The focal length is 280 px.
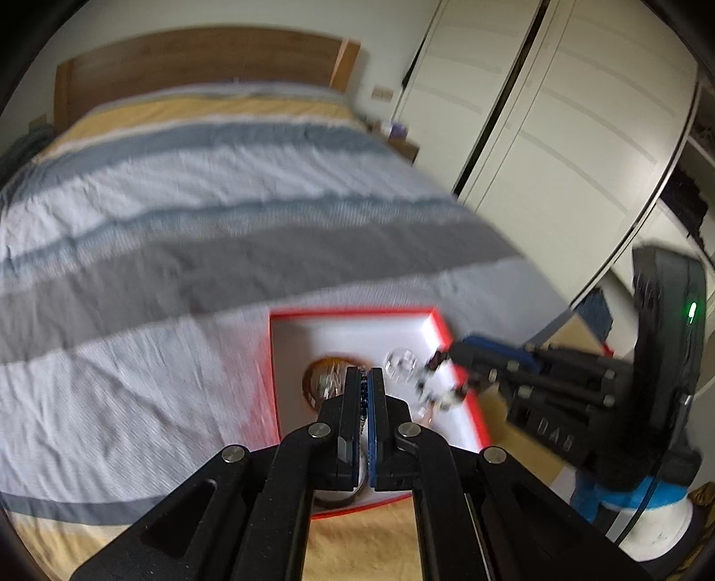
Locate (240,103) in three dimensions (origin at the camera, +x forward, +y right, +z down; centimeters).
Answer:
(86.3, -53.0, -86.2)

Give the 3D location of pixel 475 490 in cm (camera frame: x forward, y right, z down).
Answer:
(6.0, 3.1, 5.2)

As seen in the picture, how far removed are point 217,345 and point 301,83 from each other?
1.579m

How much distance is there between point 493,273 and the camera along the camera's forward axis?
526 millimetres

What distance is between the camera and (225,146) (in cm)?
61.1

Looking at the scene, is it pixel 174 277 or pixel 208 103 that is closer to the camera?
pixel 174 277

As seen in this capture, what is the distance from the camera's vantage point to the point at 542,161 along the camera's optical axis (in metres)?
0.990

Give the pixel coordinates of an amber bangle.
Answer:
(310, 370)

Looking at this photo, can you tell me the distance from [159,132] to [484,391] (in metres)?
1.144

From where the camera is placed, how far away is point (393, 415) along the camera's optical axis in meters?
0.089

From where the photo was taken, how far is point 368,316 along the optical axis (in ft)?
1.054

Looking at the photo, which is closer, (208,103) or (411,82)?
(208,103)

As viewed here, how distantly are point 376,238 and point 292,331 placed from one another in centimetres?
25.2

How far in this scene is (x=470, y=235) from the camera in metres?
0.614

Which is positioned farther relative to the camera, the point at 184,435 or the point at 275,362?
the point at 275,362

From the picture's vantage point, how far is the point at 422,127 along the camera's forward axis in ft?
5.064

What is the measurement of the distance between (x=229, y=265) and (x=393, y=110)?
196.5 centimetres

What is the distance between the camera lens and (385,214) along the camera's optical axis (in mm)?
548
